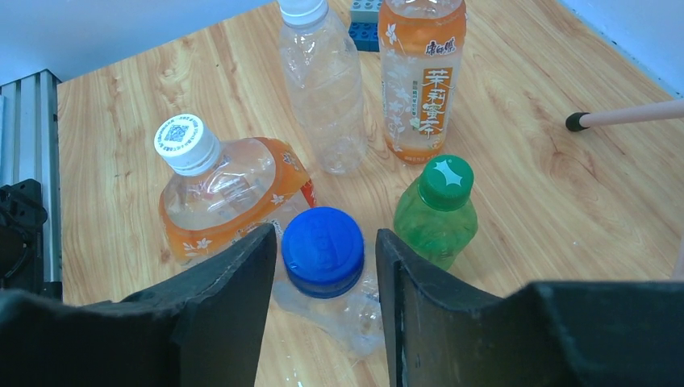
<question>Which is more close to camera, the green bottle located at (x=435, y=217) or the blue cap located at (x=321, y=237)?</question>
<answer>Pretty sure it's the blue cap.</answer>
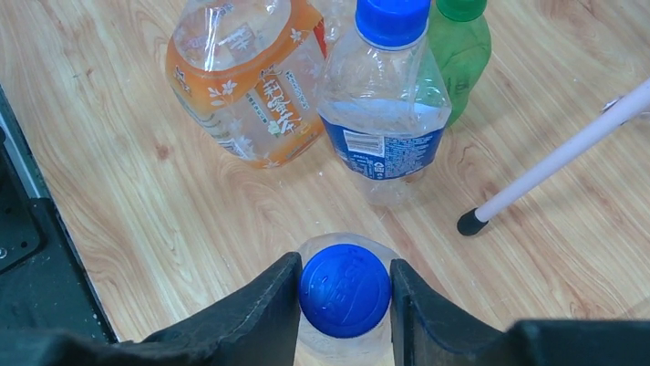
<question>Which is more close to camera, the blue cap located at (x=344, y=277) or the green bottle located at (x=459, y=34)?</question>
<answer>Pretty sure it's the blue cap.</answer>
